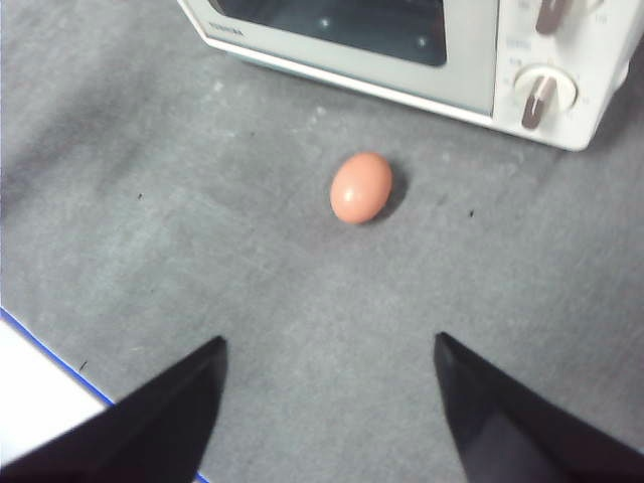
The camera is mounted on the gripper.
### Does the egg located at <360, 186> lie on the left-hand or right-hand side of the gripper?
Right.

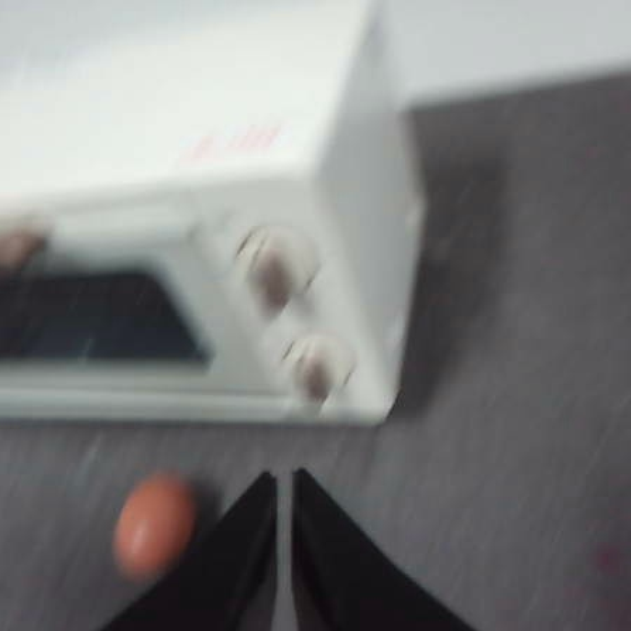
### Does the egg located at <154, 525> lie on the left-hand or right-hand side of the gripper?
Left.

